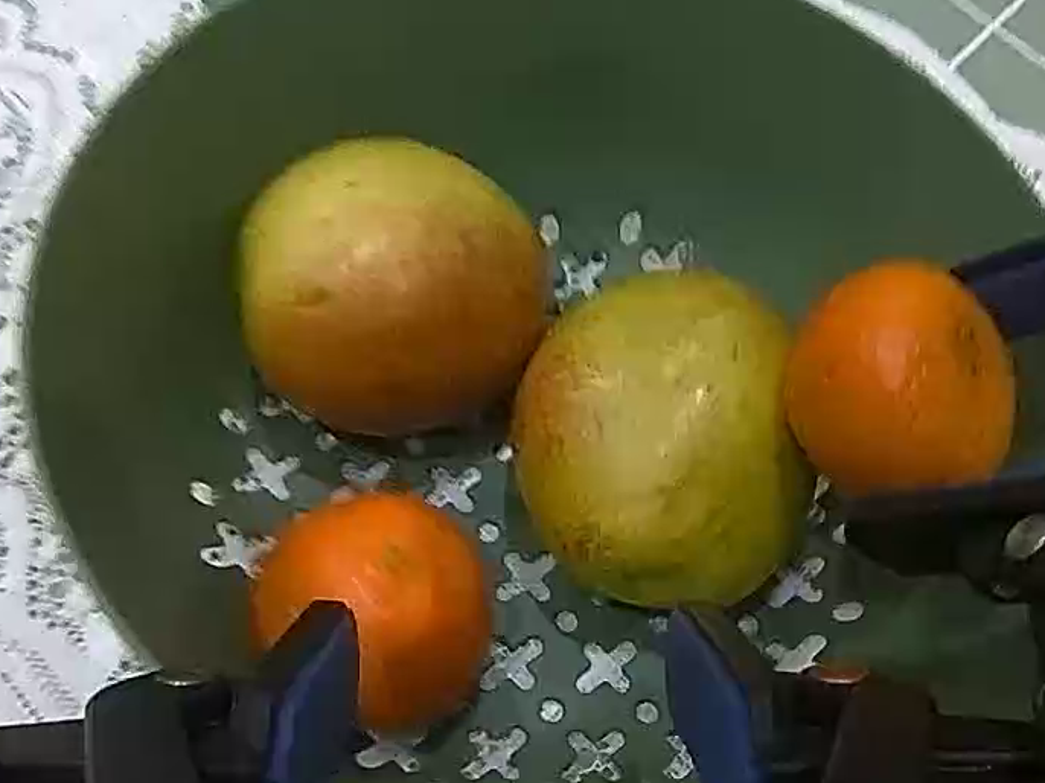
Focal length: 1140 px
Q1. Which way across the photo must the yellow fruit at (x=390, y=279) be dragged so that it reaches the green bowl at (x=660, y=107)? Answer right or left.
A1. Right

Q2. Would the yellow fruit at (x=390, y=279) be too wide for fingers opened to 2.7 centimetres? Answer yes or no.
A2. Yes

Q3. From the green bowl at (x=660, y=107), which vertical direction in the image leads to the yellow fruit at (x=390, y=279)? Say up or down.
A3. Down

